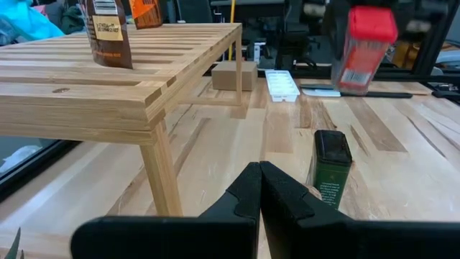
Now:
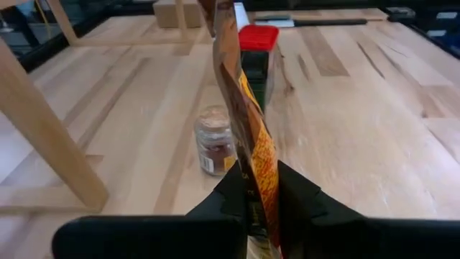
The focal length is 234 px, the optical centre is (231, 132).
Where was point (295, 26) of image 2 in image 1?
[341, 96]
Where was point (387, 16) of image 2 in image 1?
[430, 91]
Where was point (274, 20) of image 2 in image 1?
[320, 89]
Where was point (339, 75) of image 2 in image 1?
[396, 150]
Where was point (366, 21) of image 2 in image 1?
[411, 95]
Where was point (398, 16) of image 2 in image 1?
[444, 93]
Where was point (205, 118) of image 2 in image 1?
hidden
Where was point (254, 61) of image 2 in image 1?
[337, 143]
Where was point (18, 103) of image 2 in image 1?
[166, 181]
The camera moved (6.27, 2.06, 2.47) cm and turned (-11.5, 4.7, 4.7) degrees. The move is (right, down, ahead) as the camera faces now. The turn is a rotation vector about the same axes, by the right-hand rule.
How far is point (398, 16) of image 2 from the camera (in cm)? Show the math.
In image 1: (444, 93)
Lens distortion: small
Corrected for the turn = (444, 93) rotated by (11.5, -4.7, -4.7) degrees = (417, 30)
Shift in x = 417 - 398 = 19 px
Pixels from centre = 417 - 231 = 186 px
Depth = (focal length * move right - pixels from centre * move ahead) / shift = (234 * 6.27 - 186 * 2.47) / 19 = (1467.18 - 459.42) / 19 = 1007.76 / 19 = 53.0 cm
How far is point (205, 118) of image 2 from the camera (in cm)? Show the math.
In image 1: hidden, so can't triangulate
Estimated depth: about 19.4 cm
